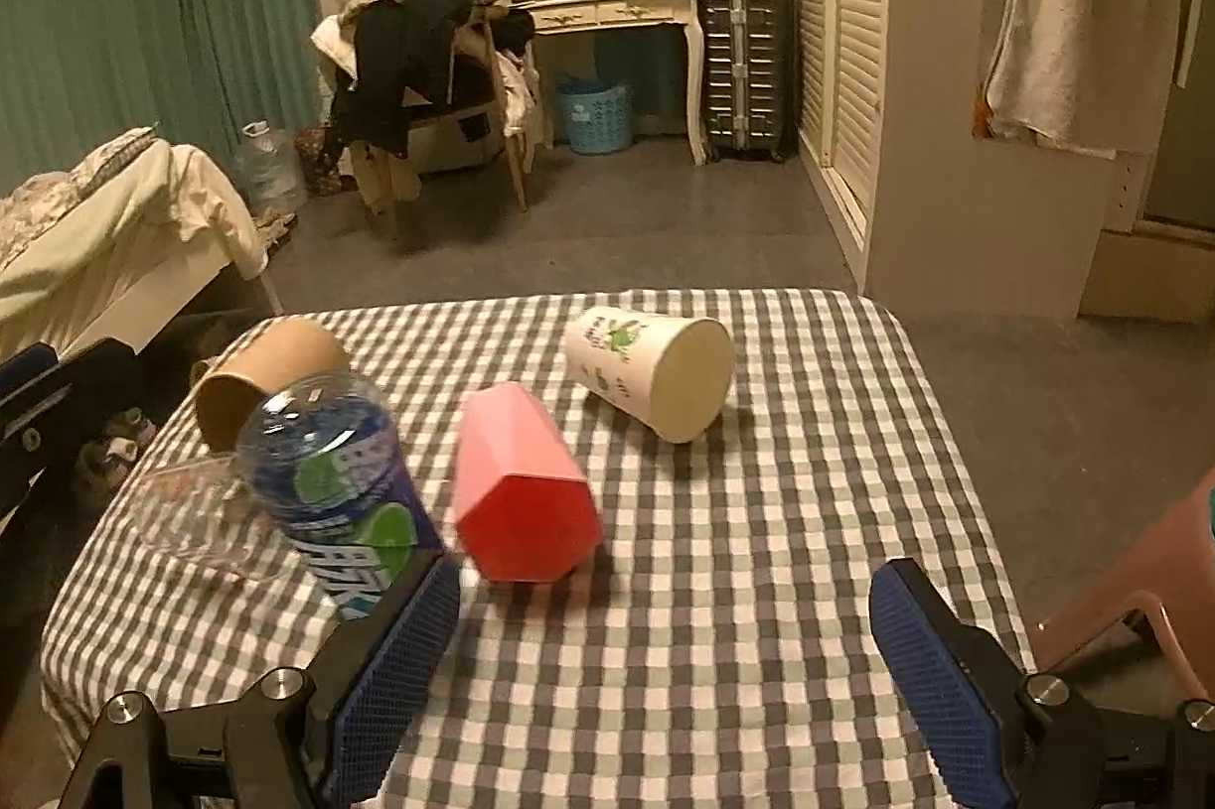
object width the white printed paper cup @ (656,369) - 6.0 cm.
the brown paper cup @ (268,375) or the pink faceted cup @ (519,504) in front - The pink faceted cup.
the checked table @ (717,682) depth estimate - 23.4 cm.
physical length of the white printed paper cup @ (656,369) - 9.7 cm.
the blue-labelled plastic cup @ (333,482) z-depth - 20.4 cm.
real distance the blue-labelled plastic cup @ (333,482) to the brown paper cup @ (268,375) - 14.4 cm.
